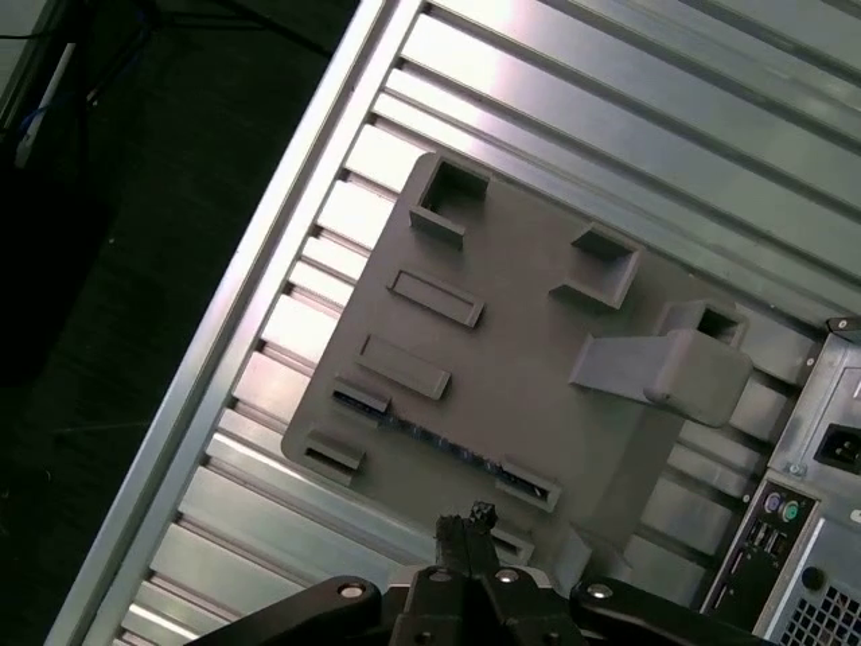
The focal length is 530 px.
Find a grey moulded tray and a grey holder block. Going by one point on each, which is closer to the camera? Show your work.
Grey moulded tray: at (440, 404), depth ≈ 32.4 cm
Grey holder block: at (686, 373), depth ≈ 18.6 cm
Compare the depths: 18.6 < 32.4
Closer to the camera: grey holder block
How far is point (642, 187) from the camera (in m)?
0.34
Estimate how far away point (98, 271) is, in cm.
114.9
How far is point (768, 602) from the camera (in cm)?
27.2
